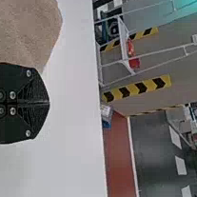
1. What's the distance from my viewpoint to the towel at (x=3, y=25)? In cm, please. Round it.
Around 25 centimeters.
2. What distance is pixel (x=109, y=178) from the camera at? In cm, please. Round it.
It's about 236 centimeters away.
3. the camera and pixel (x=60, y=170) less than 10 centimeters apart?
no
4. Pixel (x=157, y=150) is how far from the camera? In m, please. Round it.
The camera is 4.44 meters from pixel (x=157, y=150).
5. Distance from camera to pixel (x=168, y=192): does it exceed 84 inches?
yes
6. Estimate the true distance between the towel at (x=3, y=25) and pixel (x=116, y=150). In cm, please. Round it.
Straight line: 256 centimeters.
